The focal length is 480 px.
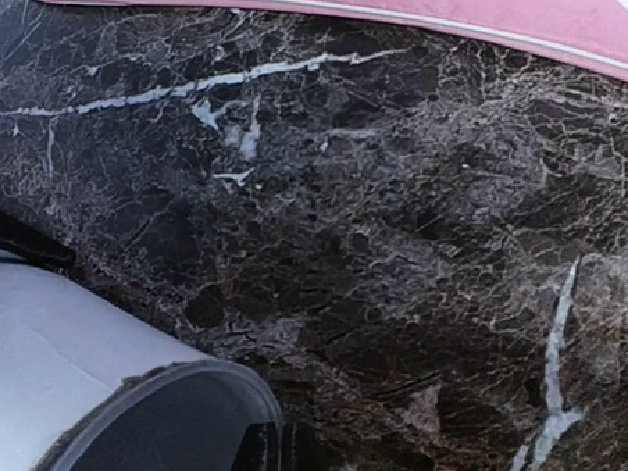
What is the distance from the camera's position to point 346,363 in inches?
5.77

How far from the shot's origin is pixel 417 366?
0.14m

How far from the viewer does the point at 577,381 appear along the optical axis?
12.0 centimetres

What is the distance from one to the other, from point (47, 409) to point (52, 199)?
0.19 meters

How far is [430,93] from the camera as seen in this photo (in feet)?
0.52

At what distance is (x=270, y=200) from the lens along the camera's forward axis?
6.74 inches

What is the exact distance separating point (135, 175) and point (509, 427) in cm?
17.6

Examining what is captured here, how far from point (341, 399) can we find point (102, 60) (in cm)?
21.5

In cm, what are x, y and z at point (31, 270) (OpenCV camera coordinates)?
(-7.1, 1.0, 10.6)

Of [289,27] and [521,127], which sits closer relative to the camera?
[521,127]

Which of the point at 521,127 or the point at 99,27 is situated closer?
the point at 521,127

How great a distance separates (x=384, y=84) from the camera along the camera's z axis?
6.53 inches

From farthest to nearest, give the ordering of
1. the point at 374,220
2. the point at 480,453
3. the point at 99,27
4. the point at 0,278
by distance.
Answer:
the point at 99,27 → the point at 374,220 → the point at 480,453 → the point at 0,278

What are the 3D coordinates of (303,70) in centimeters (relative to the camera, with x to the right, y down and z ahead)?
(-0.4, -6.5, 18.1)

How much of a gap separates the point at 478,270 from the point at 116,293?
0.14m

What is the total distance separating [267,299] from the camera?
162 millimetres

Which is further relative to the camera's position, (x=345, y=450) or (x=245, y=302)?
(x=245, y=302)

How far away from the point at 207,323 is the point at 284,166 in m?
0.06

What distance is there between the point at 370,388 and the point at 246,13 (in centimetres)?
16.7

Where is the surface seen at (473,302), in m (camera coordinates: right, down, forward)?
(0.048, 0.020, 0.137)

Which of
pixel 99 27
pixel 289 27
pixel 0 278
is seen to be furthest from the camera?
pixel 99 27

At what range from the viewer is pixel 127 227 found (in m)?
0.19

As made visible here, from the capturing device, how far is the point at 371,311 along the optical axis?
0.15 meters
